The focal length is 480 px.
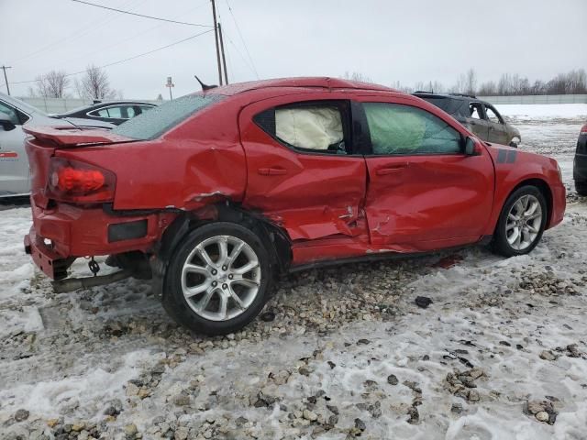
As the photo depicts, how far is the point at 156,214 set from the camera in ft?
9.40

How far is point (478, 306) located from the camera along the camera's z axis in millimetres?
3559

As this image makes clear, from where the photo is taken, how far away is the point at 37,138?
297cm

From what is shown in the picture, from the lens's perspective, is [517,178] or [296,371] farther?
[517,178]

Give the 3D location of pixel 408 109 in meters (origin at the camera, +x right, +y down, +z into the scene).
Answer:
(0.94, -0.90, 3.87)

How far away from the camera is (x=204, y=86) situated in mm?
4082

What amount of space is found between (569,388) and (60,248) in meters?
2.94

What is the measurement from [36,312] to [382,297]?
2.57m

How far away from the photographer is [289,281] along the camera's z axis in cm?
405

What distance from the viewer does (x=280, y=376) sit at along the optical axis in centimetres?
268

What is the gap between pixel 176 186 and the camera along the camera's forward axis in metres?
2.86

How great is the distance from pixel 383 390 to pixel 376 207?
1.49 m

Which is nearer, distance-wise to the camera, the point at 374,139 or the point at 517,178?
the point at 374,139

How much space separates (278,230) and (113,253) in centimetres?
108

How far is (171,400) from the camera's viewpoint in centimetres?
246

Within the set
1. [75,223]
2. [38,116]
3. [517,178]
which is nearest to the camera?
[75,223]

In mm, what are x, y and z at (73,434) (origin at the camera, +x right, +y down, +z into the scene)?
(-1021, 995, 2209)

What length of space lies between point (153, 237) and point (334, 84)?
177 centimetres

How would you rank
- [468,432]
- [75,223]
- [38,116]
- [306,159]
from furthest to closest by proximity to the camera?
[38,116] > [306,159] > [75,223] > [468,432]

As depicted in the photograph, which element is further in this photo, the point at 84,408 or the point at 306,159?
the point at 306,159

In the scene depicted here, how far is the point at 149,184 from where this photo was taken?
109 inches

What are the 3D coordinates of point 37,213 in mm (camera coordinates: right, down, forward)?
(-1609, -43, 2982)

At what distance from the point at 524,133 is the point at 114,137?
21.5 metres
